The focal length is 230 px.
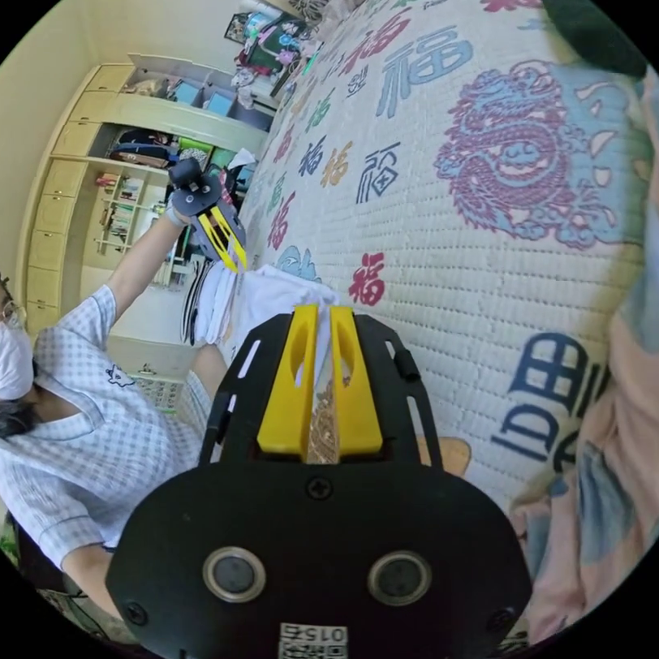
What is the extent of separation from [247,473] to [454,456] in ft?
0.39

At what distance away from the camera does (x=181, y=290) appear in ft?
7.86

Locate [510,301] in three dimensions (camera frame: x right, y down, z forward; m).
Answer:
(0.094, -0.013, 0.097)

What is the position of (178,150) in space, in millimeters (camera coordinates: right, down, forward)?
(-1637, -1918, 1640)

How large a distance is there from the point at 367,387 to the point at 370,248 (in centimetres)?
14.1

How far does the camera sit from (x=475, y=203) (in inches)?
4.33

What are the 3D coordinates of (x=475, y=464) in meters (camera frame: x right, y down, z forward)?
(0.082, 0.076, 0.100)

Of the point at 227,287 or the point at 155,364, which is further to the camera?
the point at 155,364

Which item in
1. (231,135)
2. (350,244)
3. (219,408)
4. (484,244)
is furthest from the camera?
(231,135)

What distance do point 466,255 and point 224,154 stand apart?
281.4 cm

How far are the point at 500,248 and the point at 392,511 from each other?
13.0 centimetres

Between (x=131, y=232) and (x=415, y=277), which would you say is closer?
(x=415, y=277)

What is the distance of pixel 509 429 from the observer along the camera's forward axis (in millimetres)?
90

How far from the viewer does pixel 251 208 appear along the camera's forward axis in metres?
0.67

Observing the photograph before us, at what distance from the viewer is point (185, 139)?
62.19 inches

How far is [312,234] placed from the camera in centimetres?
27.7

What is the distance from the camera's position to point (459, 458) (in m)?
0.11

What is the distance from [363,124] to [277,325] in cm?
27.5

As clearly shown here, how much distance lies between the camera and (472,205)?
111mm

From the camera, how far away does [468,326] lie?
0.378 ft

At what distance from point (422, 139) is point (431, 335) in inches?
6.33

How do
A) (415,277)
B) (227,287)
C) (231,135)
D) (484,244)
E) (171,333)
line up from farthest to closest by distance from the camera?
1. (171,333)
2. (231,135)
3. (227,287)
4. (415,277)
5. (484,244)
